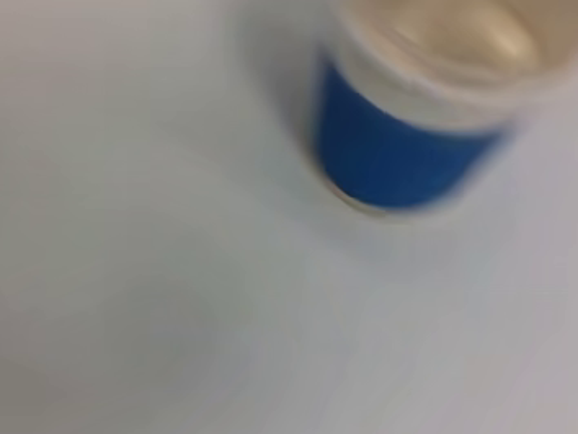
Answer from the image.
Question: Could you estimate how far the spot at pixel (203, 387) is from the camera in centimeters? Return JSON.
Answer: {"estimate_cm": 28.6}

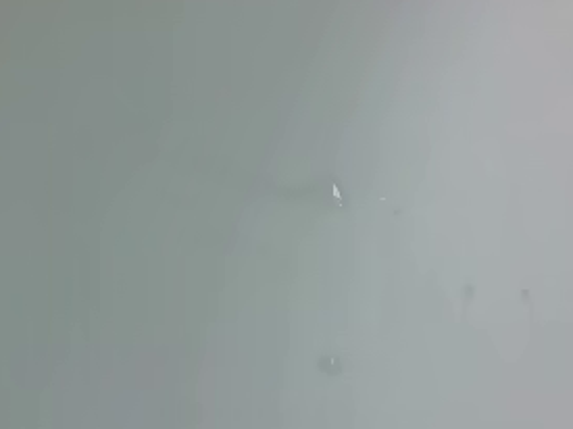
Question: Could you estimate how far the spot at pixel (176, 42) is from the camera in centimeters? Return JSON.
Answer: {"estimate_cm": 45.7}

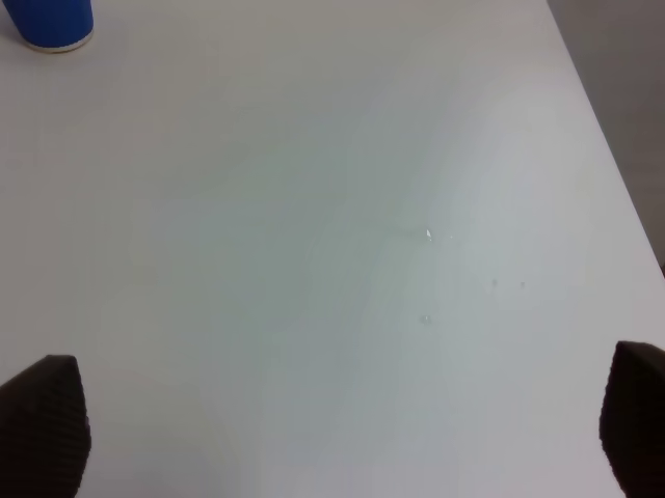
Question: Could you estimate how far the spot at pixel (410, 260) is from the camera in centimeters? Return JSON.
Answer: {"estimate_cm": 40.5}

